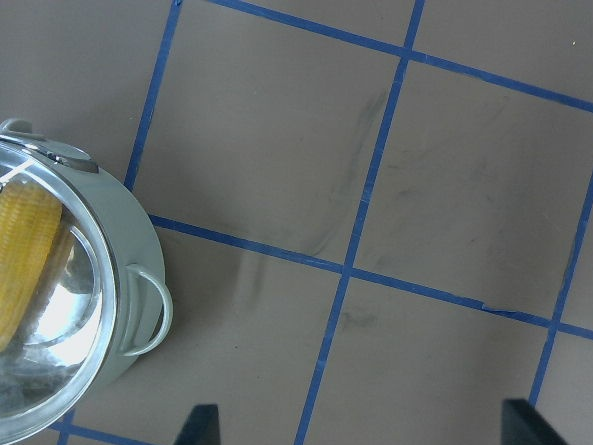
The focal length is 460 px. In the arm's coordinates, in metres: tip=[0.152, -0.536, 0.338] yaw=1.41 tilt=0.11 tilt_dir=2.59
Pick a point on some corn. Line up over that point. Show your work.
Corn: pixel (30, 210)
Where the gripper would land: (321, 298)
Gap right in the picture ≈ -0.248 m
Gap up in the picture ≈ 0.091 m
Picture right, in the arm's axes = (cos(yaw), sin(yaw)) = (cos(1.41), sin(1.41)) = (0.160, 0.987)
Picture up, in the arm's axes = (-sin(yaw), cos(yaw)) = (-0.987, 0.160)
Move = gap right × picture right + gap up × picture up = -0.248 × (0.160, 0.987) + 0.091 × (-0.987, 0.160) = (-0.129, -0.230) m
New position = tip + move = (0.152, -0.536) + (-0.129, -0.230) = (0.023, -0.766) m
Length of the move = √((-0.129)² + (-0.230)²) = 0.264 m
Lined up to begin with (within 0.02 m)? 0.264 ≥ 0.02, so no
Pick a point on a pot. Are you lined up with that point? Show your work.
Pot: pixel (103, 277)
Where the gripper would land: (321, 298)
Gap right in the picture ≈ -0.172 m
Gap up in the picture ≈ 0.036 m
Picture right, in the arm's axes = (cos(yaw), sin(yaw)) = (cos(1.41), sin(1.41)) = (0.160, 0.987)
Picture up, in the arm's axes = (-sin(yaw), cos(yaw)) = (-0.987, 0.160)
Move = gap right × picture right + gap up × picture up = -0.172 × (0.160, 0.987) + 0.036 × (-0.987, 0.160) = (-0.063, -0.164) m
New position = tip + move = (0.152, -0.536) + (-0.063, -0.164) = (0.089, -0.700) m
Length of the move = √((-0.063)² + (-0.164)²) = 0.176 m
Lined up (within 0.02 m)? 0.176 ≥ 0.02, so no
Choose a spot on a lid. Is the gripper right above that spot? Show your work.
Lid: pixel (56, 265)
Where the gripper would land: (321, 298)
Gap right in the picture ≈ -0.246 m
Gap up in the picture ≈ 0.043 m
Picture right, in the arm's axes = (cos(yaw), sin(yaw)) = (cos(1.41), sin(1.41)) = (0.160, 0.987)
Picture up, in the arm's axes = (-sin(yaw), cos(yaw)) = (-0.987, 0.160)
Move = gap right × picture right + gap up × picture up = -0.246 × (0.160, 0.987) + 0.043 × (-0.987, 0.160) = (-0.082, -0.236) m
New position = tip + move = (0.152, -0.536) + (-0.082, -0.236) = (0.070, -0.772) m
Length of the move = √((-0.082)² + (-0.236)²) = 0.250 m
Lined up (within 0.02 m)? 0.250 ≥ 0.02, so no
